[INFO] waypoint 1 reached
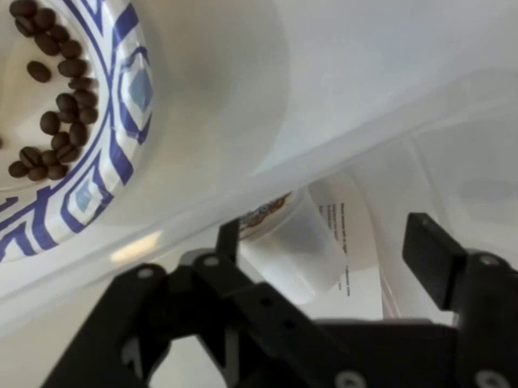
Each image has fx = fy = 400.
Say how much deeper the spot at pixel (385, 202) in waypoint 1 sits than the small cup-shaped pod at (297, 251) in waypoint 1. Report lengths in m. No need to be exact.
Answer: 0.06
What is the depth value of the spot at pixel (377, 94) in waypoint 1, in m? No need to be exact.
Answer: 0.23
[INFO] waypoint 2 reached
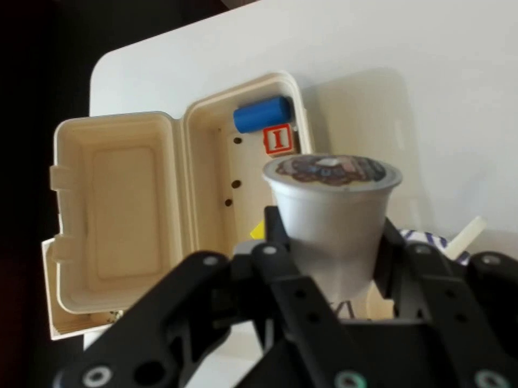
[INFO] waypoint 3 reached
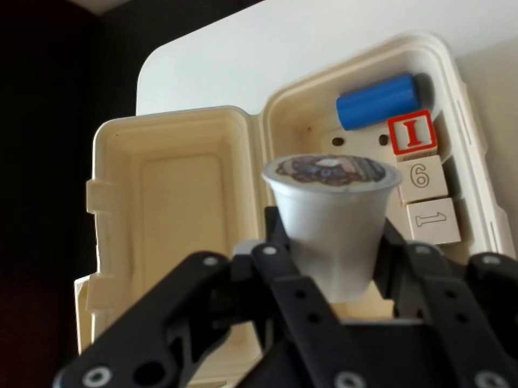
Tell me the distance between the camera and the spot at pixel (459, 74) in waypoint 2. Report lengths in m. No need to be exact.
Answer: 0.39
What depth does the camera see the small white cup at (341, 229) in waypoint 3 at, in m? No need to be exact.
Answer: 0.13
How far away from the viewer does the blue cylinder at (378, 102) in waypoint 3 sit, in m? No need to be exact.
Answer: 0.32
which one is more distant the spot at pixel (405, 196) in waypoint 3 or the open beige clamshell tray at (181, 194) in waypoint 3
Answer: open beige clamshell tray at (181, 194) in waypoint 3
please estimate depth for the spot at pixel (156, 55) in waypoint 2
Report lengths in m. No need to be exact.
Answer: 0.58
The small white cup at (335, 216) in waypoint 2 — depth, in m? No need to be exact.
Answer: 0.13
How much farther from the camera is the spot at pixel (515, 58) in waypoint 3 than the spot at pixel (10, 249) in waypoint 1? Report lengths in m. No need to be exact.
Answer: 0.14
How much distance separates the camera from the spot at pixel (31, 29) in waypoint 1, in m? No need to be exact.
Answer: 0.19
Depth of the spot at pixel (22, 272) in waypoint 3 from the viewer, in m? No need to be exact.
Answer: 0.81
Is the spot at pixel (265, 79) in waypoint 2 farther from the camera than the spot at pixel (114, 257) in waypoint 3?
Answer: Yes
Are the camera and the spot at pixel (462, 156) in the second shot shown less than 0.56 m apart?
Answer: Yes
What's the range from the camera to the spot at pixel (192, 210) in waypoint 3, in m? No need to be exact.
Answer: 0.37
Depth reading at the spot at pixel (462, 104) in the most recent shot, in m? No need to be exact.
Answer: 0.27
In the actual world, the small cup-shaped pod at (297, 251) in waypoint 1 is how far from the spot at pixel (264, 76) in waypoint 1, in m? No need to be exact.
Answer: 0.10
